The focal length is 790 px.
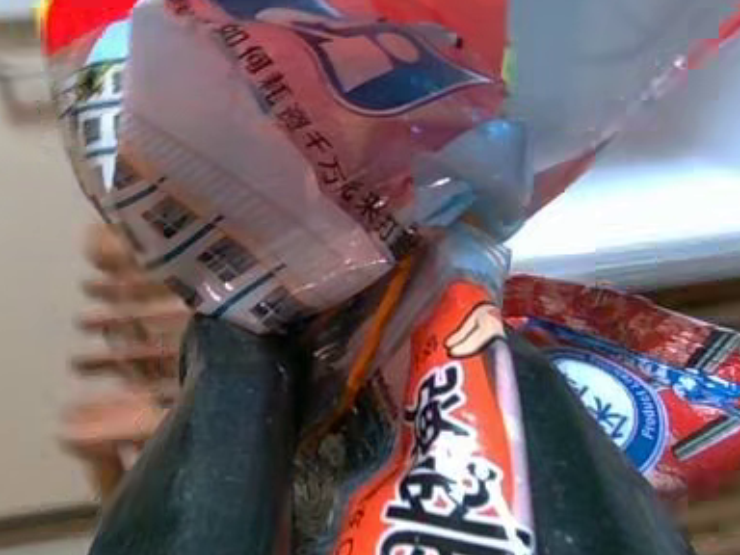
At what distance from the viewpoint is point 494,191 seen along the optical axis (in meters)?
0.083

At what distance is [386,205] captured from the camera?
0.261 ft

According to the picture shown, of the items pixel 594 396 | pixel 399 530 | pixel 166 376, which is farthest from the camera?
pixel 166 376

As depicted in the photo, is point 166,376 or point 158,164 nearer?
point 158,164

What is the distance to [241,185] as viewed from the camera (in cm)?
7.7

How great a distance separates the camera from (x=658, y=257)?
1.661 feet

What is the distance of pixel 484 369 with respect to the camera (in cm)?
7.0

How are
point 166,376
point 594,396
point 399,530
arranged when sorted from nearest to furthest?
point 399,530, point 594,396, point 166,376

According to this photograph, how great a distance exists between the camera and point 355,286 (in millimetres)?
82

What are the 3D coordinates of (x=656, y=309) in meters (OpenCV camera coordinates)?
(0.039, 0.004, 0.112)

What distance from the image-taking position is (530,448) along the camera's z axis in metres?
0.069

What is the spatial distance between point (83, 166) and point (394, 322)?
3.6cm

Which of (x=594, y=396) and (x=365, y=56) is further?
(x=594, y=396)

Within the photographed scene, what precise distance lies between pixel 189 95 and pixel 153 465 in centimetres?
3.4

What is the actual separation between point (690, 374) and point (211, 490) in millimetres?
65

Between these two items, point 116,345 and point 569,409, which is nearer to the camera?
point 569,409

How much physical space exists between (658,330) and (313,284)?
0.053 meters

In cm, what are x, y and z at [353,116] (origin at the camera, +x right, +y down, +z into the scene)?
(-0.2, -1.5, 7.5)

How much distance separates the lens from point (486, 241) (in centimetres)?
8.3

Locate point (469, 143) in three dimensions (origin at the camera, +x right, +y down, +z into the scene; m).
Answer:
(0.010, -0.014, 0.081)

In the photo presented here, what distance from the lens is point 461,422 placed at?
6.7cm
